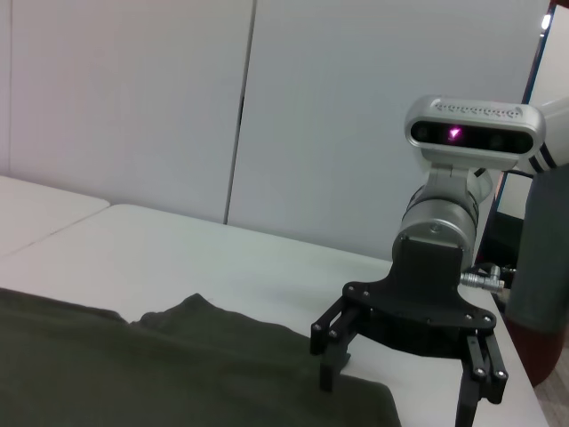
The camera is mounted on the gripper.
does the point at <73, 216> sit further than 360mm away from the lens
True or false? true
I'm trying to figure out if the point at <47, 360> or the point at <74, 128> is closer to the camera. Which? the point at <47, 360>
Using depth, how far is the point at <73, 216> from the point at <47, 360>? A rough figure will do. 377mm
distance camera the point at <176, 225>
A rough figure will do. 824mm
